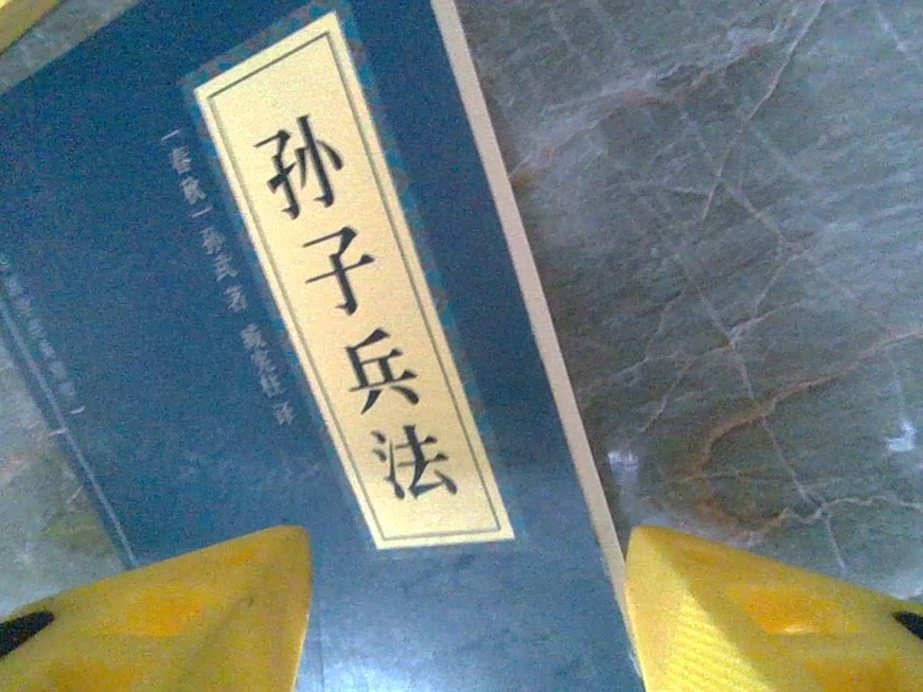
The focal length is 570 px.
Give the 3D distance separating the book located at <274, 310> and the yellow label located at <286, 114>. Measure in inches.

Somewhere around 1.5 in.

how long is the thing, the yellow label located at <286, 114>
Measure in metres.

Estimated 0.102 m.

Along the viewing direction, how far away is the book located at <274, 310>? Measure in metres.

I'd estimate 0.116 m.

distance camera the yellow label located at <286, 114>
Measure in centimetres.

I'd estimate 10.2 cm.

